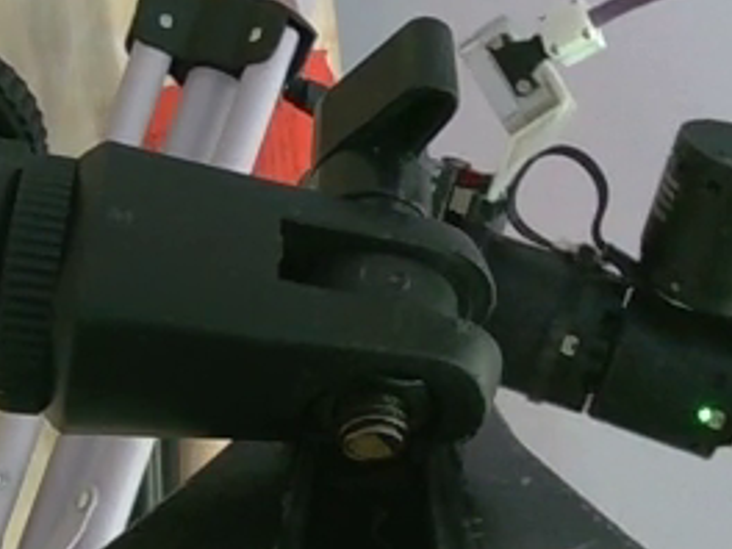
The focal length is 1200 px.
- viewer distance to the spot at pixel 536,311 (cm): 44
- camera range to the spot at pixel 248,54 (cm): 38
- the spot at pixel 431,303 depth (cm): 11
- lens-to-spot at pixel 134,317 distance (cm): 10
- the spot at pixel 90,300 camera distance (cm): 10
